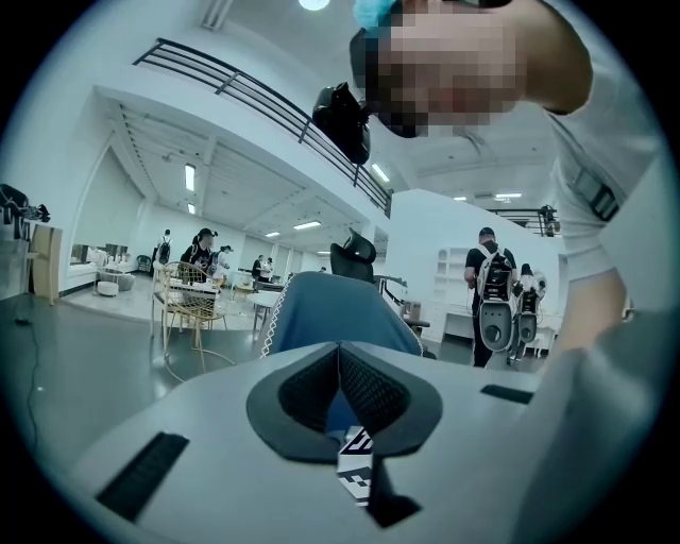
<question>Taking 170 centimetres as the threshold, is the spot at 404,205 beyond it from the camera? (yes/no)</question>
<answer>Yes.</answer>
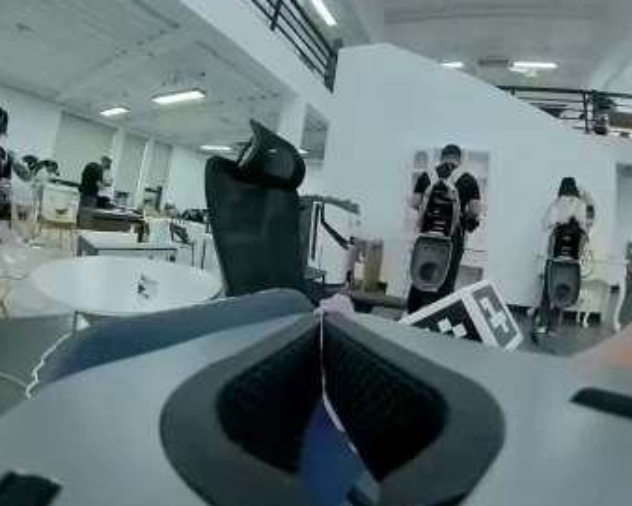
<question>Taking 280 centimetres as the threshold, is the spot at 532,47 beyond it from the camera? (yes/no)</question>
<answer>Yes.</answer>
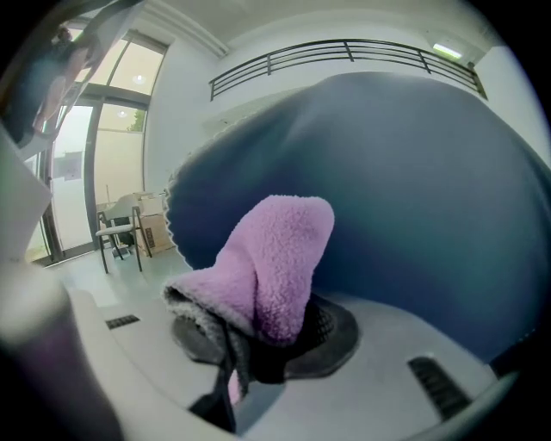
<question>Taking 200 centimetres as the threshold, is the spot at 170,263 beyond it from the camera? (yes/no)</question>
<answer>No.</answer>
